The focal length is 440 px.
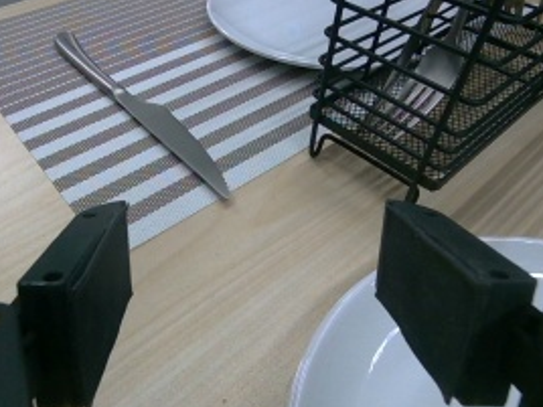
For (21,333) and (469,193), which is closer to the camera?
(21,333)

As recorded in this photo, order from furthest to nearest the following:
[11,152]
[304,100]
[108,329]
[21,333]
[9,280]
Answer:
[304,100]
[11,152]
[9,280]
[108,329]
[21,333]

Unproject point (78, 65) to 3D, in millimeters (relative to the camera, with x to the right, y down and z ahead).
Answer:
(-146, -104, 316)

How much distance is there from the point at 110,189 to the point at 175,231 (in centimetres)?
5.0

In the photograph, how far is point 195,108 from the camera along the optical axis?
11.53 inches

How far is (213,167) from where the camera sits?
249 mm

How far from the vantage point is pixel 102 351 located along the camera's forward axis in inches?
3.19

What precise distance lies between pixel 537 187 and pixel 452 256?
0.717ft

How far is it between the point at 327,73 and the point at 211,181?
8.2 centimetres

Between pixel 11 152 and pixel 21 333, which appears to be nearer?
pixel 21 333

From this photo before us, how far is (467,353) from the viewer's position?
7.5 centimetres

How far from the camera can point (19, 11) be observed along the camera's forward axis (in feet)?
1.264

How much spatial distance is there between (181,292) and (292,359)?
57 millimetres

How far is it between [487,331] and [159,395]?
13.4 cm

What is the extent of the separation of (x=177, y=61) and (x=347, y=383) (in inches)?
10.38

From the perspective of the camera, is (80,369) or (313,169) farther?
(313,169)

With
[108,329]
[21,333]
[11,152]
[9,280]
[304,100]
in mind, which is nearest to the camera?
[21,333]

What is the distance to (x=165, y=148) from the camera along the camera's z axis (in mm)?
263

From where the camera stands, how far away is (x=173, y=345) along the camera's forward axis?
0.181 metres

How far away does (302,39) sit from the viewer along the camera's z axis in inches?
13.96

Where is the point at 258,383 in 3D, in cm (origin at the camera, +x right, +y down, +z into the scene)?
(-0.6, 7.1, 17.4)

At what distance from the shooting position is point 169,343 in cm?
18.2

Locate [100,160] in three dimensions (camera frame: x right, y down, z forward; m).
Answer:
(-0.103, -0.026, 0.253)
